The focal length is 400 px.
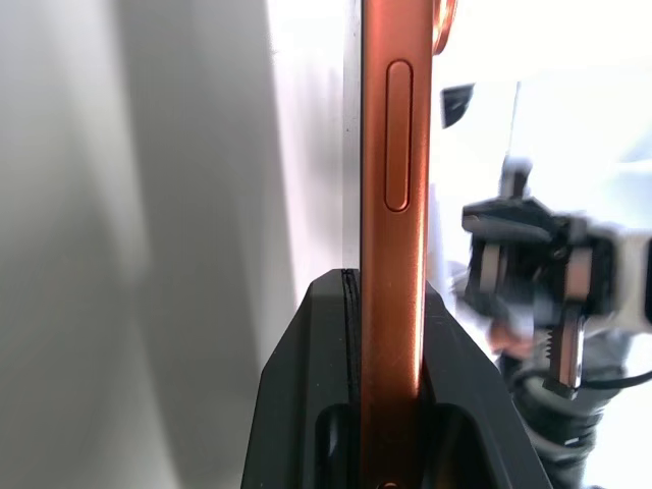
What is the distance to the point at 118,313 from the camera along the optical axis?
9.2 cm

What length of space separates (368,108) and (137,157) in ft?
0.21

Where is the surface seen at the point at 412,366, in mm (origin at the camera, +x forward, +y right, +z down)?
(60, 13, 18)

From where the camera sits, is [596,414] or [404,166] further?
[596,414]

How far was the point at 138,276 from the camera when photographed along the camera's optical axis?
0.10m

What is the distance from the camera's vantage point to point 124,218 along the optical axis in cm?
9.5

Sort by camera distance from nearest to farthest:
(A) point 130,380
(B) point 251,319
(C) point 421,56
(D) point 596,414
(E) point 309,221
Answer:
(C) point 421,56
(A) point 130,380
(B) point 251,319
(E) point 309,221
(D) point 596,414

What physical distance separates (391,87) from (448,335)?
44mm

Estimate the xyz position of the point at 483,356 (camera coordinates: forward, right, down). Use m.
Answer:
(0.070, 0.027, 0.019)

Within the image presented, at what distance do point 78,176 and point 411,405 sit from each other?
8.0 centimetres

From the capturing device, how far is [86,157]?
0.09 metres

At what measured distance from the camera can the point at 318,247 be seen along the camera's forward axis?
201 mm

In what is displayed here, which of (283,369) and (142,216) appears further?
(142,216)

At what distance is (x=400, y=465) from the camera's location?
62 mm

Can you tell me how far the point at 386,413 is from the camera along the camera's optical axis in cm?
6.0

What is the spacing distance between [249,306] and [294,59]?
0.386 ft

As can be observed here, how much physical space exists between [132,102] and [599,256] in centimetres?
21.3

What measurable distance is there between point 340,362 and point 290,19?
172 millimetres

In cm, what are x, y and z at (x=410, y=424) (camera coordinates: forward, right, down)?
(6.1, 1.3, 2.7)

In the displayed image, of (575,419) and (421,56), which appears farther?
(575,419)

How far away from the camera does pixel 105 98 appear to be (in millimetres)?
91

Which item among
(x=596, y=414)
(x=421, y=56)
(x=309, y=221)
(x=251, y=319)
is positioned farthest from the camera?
(x=596, y=414)

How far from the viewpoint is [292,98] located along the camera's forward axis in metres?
0.18
